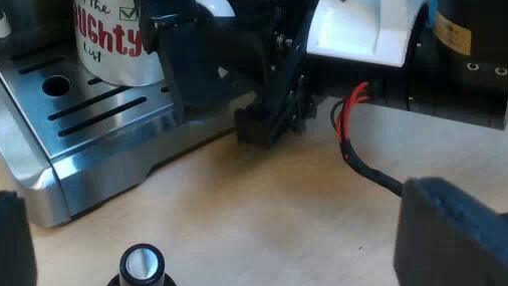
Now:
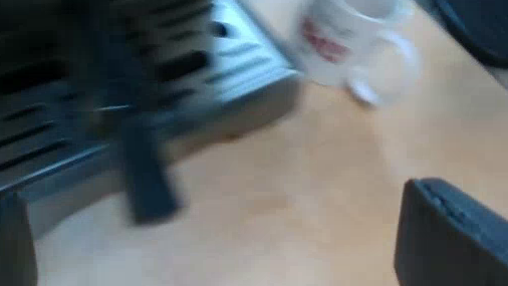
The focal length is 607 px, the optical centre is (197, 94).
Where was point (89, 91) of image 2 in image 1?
[143, 8]
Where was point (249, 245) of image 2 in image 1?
[339, 198]
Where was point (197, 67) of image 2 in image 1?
hidden
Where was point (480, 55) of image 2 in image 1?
out of view
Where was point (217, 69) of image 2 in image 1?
hidden
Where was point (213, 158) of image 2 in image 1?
hidden
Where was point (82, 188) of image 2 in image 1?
[165, 141]
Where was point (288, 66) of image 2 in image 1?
hidden
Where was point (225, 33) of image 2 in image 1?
out of view
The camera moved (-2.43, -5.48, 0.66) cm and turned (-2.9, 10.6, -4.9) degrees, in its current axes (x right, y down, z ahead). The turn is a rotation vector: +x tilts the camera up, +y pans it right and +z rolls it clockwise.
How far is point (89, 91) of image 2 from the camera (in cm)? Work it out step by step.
Match in image 1: (143, 8)
Lens distortion: small
Corrected for the turn = (143, 8) rotated by (2.9, -10.6, 4.9) degrees = (35, -37)
Disparity in y = -37 - 91 = -128 px
Pixels from centre = -37 - 94 = -131 px
Depth = (focal length * move down - pixels from centre * move ahead) / disparity = (607 * (-5.48) - (-131) * 0.66) / (-128) = (-3326.36 - (-86.46)) / (-128) = -3239.9 / (-128) = 25.3 cm
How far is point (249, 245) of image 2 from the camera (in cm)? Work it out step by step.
Match in image 1: (339, 198)
Lens distortion: small
Corrected for the turn = (339, 198) rotated by (2.9, -10.6, 4.9) degrees = (216, 171)
Disparity in y = 171 - 245 = -74 px
Pixels from centre = 171 - 94 = 77 px
Depth = (focal length * move down - pixels from centre * move ahead) / disparity = (607 * (-5.48) - 77 * 0.66) / (-74) = (-3326.36 - 50.82) / (-74) = -3377.18 / (-74) = 45.6 cm
